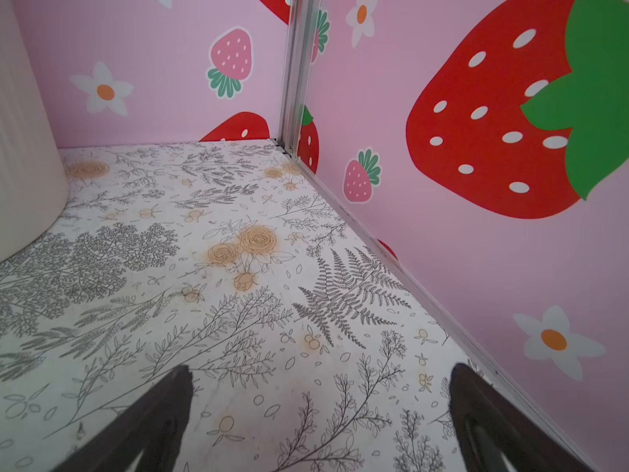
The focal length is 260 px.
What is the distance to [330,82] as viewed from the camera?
1.360ft

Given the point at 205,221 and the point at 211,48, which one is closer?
the point at 205,221

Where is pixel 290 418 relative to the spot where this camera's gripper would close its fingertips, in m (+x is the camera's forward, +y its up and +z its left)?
(0.084, -0.065, 0.017)

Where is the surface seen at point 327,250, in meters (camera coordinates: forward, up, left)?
(0.300, -0.015, -0.015)

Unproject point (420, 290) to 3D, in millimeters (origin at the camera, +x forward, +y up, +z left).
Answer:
(300, -58, -121)

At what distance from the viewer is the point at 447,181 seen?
0.285 metres

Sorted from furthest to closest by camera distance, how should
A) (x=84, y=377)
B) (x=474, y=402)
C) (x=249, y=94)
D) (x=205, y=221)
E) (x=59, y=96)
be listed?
(x=249, y=94) > (x=59, y=96) > (x=205, y=221) > (x=84, y=377) > (x=474, y=402)

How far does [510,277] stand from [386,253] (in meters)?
0.134

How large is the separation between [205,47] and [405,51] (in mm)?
286

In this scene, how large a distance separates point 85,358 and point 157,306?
50 millimetres

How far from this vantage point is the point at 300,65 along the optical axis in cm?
44.7

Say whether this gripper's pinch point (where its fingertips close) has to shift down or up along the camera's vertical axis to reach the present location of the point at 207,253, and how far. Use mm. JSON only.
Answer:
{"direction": "up", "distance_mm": 32}

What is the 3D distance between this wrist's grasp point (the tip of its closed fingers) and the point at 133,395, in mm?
145

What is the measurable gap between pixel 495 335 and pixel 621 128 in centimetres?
19.4

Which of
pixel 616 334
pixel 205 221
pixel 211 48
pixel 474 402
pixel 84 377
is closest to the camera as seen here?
pixel 474 402

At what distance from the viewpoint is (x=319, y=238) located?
1.030ft

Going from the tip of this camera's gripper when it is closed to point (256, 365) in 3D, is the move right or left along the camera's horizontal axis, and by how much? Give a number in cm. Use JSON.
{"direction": "left", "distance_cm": 4.4}

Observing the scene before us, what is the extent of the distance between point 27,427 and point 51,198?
18.1 cm

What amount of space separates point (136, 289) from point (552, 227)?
1.152 feet

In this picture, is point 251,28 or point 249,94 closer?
point 251,28

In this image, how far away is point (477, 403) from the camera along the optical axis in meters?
0.078

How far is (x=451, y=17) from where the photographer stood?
24.5 centimetres

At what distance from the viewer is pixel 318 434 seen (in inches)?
6.92

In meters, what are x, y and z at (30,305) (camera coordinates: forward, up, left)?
(0.198, -0.047, 0.206)

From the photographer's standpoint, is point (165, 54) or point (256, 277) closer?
point (256, 277)

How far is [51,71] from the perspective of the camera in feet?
1.051

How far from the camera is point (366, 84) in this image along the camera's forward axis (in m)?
0.352
